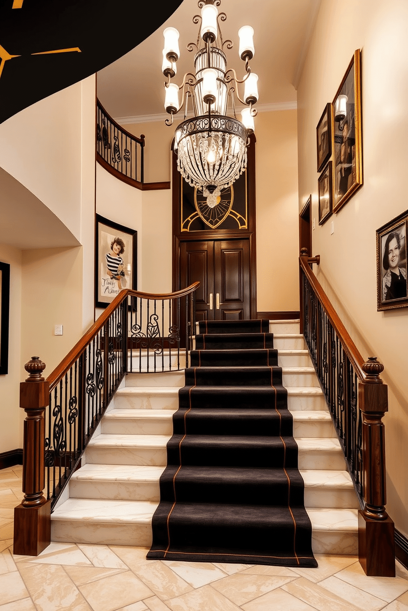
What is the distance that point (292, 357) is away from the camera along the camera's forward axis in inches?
178

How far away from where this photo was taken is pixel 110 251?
6.05m

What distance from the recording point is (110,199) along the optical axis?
20.4ft

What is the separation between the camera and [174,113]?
376 centimetres

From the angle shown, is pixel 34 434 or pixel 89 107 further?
pixel 89 107

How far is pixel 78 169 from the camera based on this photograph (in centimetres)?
461

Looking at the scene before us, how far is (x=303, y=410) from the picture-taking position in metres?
3.79

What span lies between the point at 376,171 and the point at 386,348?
4.14 feet

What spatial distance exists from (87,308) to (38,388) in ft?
6.55

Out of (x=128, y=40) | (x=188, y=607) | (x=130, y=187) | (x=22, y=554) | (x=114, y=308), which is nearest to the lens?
(x=128, y=40)

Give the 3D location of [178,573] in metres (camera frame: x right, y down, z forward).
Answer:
(-0.15, 1.53, 2.41)

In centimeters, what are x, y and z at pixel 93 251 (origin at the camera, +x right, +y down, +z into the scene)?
(-127, -63, 488)

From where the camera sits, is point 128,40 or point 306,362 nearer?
point 128,40

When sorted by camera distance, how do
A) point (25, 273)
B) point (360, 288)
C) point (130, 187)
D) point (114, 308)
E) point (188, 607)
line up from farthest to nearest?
1. point (130, 187)
2. point (25, 273)
3. point (114, 308)
4. point (360, 288)
5. point (188, 607)

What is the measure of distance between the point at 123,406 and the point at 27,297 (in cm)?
178

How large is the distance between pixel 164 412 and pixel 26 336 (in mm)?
2000

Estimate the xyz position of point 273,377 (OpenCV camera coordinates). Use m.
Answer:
(0.68, 0.71, 4.13)

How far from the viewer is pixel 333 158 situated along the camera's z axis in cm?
420

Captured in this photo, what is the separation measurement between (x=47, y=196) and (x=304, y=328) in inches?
121

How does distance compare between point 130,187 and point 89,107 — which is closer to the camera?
point 89,107

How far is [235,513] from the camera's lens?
279cm

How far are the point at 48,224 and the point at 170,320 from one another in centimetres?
324

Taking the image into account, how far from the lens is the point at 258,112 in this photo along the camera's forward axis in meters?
7.09
